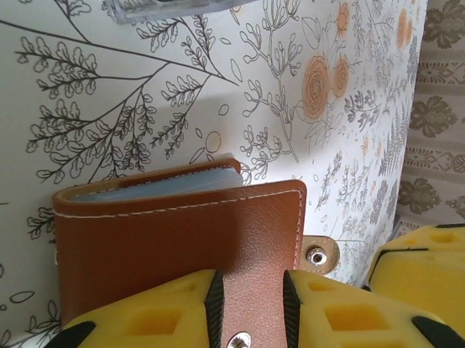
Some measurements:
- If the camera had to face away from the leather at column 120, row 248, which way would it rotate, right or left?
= right
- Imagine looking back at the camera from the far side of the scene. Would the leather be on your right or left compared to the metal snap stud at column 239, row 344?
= right
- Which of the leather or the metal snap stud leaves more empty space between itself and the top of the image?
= the metal snap stud
